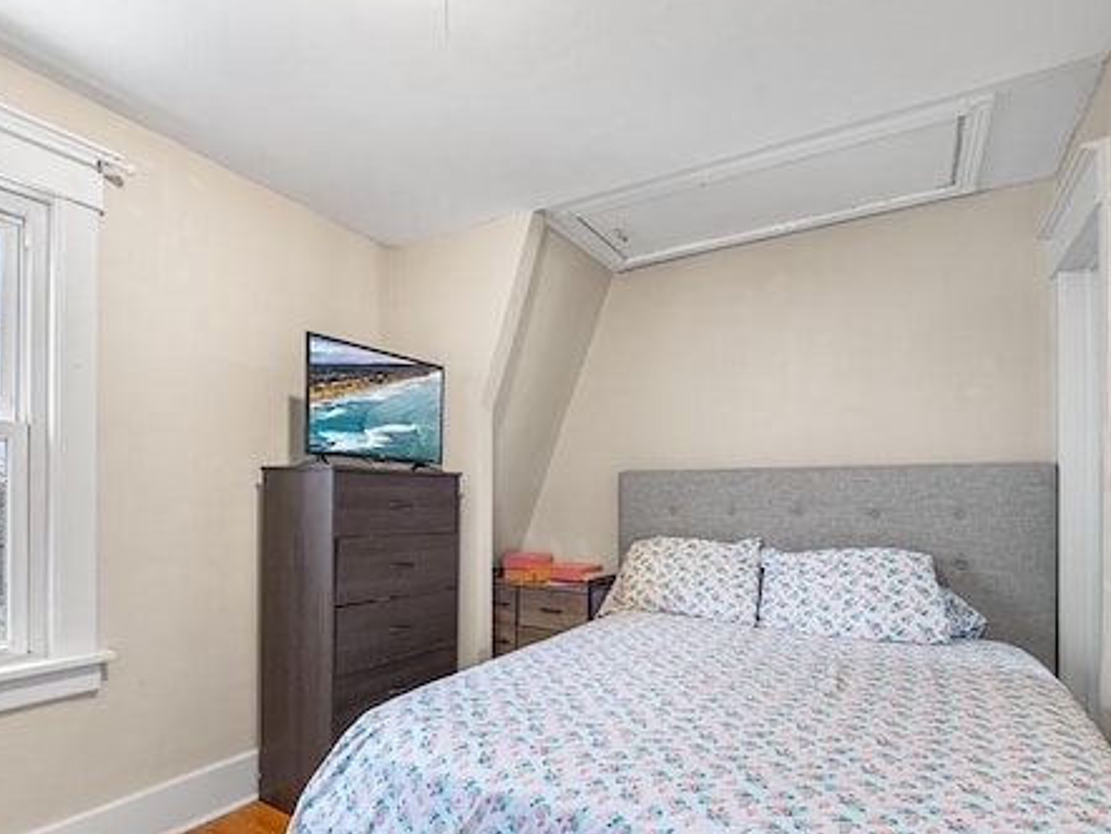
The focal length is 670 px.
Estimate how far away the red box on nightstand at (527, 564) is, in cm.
331.6
